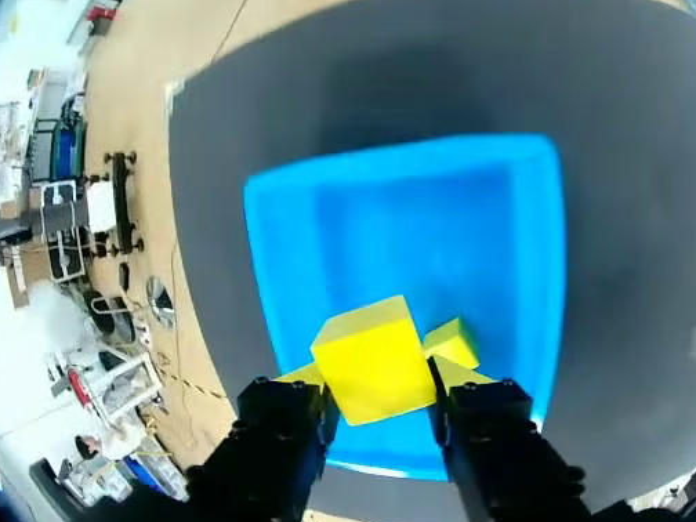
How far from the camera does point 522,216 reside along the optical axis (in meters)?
0.16

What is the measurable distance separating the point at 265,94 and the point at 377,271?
18.2 cm

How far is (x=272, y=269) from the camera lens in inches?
7.05

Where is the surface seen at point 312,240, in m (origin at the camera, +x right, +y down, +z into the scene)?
(-0.027, -0.015, 0.224)

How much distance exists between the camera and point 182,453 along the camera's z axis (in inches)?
89.82

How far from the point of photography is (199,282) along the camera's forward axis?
11.90 inches

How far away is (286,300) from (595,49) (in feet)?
0.99

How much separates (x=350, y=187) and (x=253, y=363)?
8.62 inches

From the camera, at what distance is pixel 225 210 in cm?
26.3

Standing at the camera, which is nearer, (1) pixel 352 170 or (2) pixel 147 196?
(1) pixel 352 170

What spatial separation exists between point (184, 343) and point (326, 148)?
1861mm

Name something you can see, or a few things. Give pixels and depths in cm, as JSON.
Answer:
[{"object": "held yellow cube", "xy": [373, 358], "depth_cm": 10.9}]

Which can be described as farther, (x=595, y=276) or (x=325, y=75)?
(x=325, y=75)

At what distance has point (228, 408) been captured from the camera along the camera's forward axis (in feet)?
5.29

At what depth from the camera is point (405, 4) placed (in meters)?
0.16

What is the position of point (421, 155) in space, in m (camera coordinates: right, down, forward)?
(0.033, -0.049, 0.125)

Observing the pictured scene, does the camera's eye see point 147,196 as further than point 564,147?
Yes

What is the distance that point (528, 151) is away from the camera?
106mm
